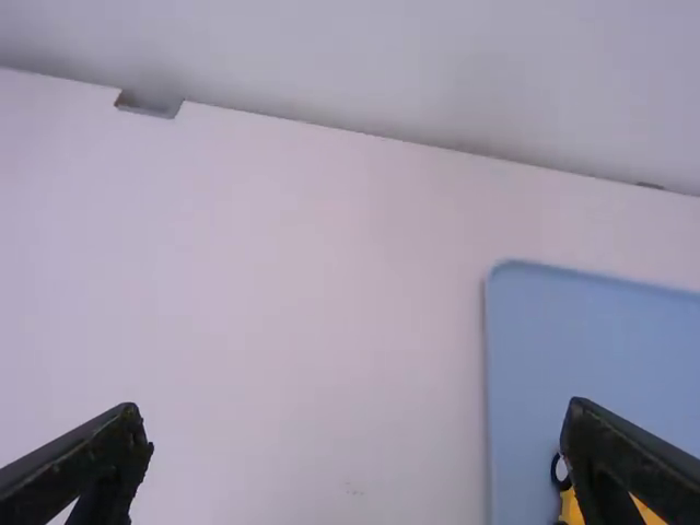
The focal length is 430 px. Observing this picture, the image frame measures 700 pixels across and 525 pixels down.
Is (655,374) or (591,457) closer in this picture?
(591,457)

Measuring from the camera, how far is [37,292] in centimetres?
33.1

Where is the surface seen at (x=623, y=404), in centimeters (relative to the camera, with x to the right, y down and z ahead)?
(22.1, 11.1, 34.5)

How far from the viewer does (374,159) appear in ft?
1.47

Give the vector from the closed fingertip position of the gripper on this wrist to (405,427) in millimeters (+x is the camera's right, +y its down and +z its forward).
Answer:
(39, 83, 221)

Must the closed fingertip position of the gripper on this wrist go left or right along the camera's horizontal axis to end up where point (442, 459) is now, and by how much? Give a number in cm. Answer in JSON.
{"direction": "right", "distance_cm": 6.5}

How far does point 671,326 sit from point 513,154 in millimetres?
235

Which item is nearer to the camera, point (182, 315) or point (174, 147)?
point (182, 315)

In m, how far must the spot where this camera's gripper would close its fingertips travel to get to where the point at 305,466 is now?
0.23

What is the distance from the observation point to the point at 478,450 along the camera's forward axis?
0.31 m

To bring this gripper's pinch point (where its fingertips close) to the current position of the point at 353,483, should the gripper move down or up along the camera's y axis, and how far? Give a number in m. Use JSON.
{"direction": "down", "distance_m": 0.114}

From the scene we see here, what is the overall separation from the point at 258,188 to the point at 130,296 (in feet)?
0.49

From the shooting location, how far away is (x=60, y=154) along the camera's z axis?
0.40m

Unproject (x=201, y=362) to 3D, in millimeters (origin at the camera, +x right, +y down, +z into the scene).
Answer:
(-112, 71, 321)

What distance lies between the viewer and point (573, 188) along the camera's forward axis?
46.4 cm

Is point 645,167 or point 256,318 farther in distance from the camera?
point 645,167

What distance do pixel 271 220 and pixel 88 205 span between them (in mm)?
161

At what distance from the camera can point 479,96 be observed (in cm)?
43.6

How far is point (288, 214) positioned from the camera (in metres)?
0.40

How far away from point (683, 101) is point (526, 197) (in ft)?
0.55

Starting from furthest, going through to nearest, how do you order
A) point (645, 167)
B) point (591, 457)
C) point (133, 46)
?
point (645, 167), point (133, 46), point (591, 457)

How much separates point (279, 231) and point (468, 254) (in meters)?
0.18

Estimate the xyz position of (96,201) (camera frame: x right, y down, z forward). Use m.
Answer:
(-0.227, -0.059, 0.379)

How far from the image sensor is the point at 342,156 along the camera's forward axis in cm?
44.4

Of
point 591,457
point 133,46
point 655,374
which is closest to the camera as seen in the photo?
point 591,457

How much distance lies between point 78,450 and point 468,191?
0.42 metres

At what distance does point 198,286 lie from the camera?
351mm
